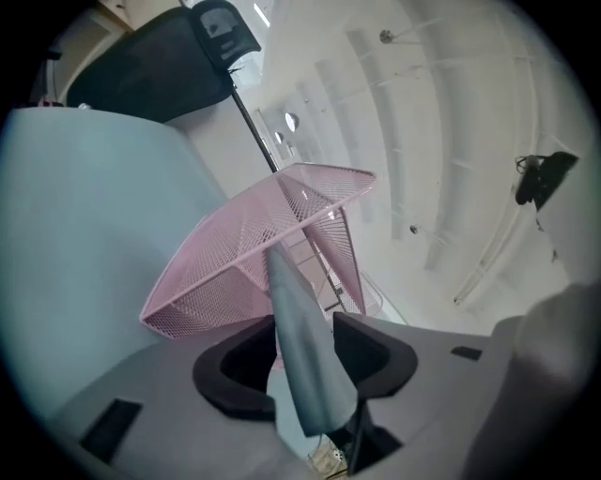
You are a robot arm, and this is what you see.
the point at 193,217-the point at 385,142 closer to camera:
point at 193,217
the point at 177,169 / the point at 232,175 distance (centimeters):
25.3
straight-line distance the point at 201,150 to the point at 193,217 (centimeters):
35.0
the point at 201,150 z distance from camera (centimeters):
42.8
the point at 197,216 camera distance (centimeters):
31.6
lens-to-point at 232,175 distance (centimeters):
52.1
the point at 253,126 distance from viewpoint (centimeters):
45.0
